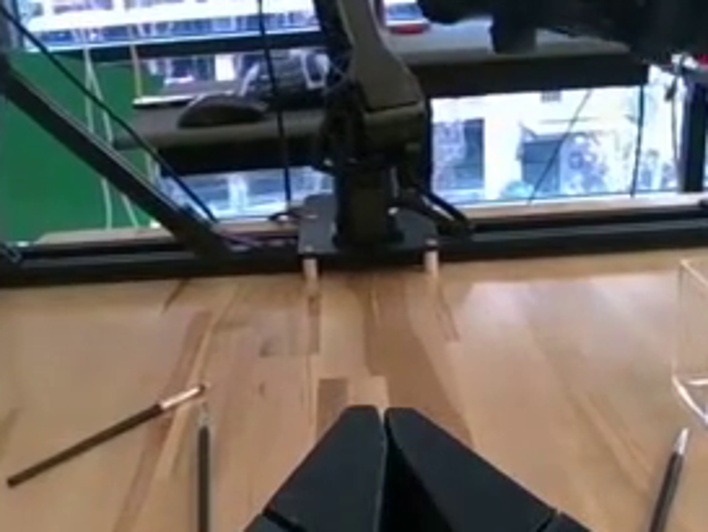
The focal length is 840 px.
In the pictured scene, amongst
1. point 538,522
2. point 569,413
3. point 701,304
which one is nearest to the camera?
point 538,522

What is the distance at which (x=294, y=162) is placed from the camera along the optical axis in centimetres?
108.8

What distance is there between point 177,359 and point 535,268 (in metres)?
0.324

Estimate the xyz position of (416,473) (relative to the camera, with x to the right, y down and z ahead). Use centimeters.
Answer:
(0.6, 2.1, 8.5)

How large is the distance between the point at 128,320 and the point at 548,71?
73.4 cm

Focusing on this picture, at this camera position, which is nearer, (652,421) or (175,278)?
(652,421)

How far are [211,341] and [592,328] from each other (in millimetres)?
275

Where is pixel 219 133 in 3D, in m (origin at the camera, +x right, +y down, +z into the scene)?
(-0.180, -0.174, 1.123)

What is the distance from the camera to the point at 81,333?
0.645 metres

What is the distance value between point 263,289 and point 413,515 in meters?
0.643

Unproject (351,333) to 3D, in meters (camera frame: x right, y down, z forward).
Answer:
(-0.003, 0.050, 0.621)

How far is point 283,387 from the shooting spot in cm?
54.2

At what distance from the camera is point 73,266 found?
0.750 meters

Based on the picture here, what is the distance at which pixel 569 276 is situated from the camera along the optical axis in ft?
2.340

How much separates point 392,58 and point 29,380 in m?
0.390

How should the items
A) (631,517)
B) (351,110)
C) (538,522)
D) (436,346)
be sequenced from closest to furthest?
(538,522), (631,517), (436,346), (351,110)

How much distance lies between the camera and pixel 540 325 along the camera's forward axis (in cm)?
62.0

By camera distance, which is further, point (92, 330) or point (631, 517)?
point (92, 330)

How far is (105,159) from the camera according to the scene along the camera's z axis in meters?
0.728

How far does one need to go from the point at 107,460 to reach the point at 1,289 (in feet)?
1.148

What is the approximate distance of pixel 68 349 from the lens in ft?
2.027

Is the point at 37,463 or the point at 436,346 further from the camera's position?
the point at 436,346

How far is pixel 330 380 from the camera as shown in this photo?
1.810 feet
